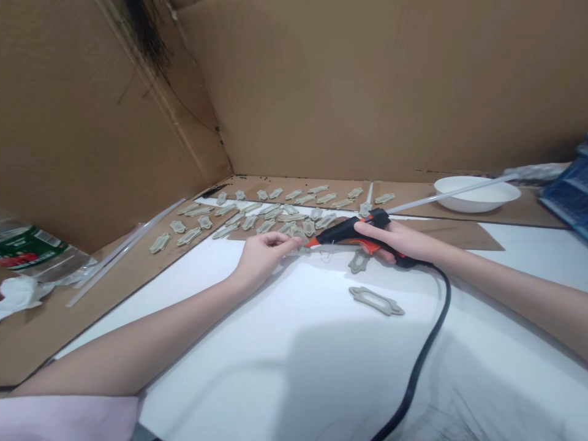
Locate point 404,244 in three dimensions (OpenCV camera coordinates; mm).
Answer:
(129, 37, 227)

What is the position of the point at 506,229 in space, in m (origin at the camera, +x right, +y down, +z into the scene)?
(0.339, 0.020, 0.308)

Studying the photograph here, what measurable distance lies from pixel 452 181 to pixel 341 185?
8.74 inches

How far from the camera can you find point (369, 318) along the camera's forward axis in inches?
8.47

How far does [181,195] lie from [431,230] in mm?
566

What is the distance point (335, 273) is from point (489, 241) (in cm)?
24.7

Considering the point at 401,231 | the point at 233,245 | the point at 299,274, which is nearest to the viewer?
the point at 401,231

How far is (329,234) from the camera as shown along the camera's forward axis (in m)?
0.269

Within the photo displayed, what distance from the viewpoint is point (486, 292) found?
19.9 cm

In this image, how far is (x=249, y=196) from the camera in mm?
500

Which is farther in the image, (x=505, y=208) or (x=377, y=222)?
(x=505, y=208)

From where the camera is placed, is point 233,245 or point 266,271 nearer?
point 266,271

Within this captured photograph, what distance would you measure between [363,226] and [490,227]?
0.812ft

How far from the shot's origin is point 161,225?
414 millimetres

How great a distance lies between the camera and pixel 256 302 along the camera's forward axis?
24.6 centimetres

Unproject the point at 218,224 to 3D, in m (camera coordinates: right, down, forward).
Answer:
(-0.159, 0.011, 0.406)

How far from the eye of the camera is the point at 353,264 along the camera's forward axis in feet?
0.911

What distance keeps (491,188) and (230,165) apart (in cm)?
64.5

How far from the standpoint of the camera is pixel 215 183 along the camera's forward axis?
23.27 inches

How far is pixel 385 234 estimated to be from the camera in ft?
0.771

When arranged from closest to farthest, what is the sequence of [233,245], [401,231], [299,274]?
[401,231] < [299,274] < [233,245]

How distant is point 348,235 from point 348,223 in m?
0.022
